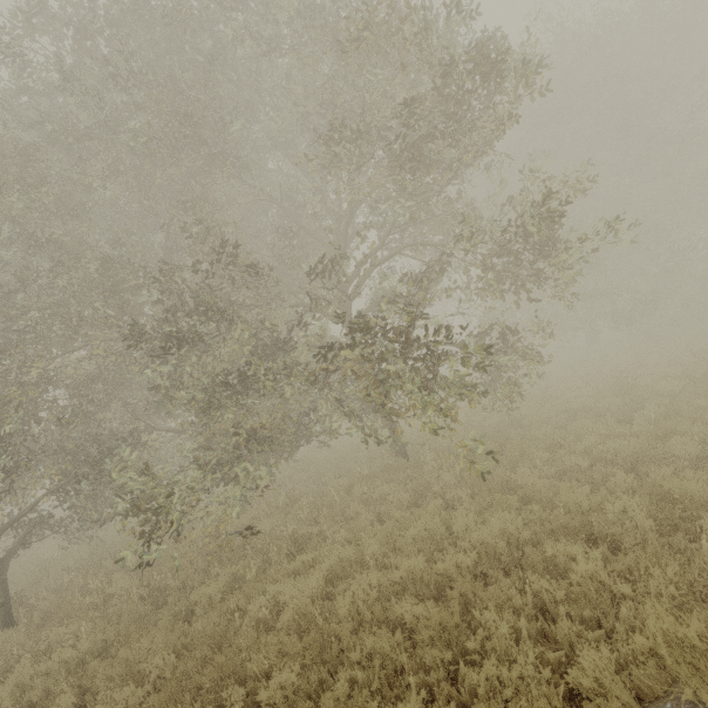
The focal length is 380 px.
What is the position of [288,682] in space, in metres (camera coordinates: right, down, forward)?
(-0.75, 3.80, 4.26)

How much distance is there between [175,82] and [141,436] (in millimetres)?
8621

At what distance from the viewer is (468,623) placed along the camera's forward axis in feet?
15.6

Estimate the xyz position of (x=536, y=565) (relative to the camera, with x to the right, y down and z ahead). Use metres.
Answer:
(2.48, 2.88, 5.04)

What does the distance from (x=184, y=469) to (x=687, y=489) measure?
32.9 feet

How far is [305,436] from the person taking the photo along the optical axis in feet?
38.2

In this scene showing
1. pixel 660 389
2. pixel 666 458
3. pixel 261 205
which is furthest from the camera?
pixel 261 205

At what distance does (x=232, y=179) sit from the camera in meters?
11.1

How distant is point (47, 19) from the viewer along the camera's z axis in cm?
874

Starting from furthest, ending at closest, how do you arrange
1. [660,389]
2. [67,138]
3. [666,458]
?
[660,389] > [67,138] > [666,458]

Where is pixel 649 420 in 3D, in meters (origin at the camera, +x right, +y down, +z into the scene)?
(7.02, 1.58, 8.85)

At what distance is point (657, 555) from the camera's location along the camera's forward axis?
14.4ft

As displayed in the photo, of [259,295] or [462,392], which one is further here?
[259,295]

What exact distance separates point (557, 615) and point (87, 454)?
11.0 m

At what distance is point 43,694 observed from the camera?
18.7ft

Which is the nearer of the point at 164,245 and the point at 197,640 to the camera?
the point at 197,640

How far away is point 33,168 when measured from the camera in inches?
328

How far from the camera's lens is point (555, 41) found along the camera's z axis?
59.4 feet

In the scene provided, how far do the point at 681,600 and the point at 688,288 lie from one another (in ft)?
66.3

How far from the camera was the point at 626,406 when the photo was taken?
34.5ft

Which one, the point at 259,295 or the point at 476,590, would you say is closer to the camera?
the point at 476,590

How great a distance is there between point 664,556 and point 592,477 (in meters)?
2.83

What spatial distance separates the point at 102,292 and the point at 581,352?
828 inches
